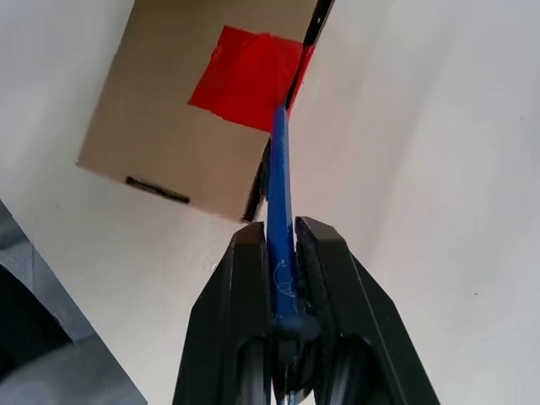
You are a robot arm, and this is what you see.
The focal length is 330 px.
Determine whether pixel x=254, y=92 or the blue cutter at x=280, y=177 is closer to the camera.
The blue cutter at x=280, y=177
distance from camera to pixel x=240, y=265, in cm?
~6.9 centimeters
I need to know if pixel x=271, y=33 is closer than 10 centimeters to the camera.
No
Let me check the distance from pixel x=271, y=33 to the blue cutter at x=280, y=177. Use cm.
~8.4 centimeters
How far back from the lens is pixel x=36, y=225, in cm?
~22.9 centimeters
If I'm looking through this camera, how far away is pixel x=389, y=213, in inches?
~8.5 inches
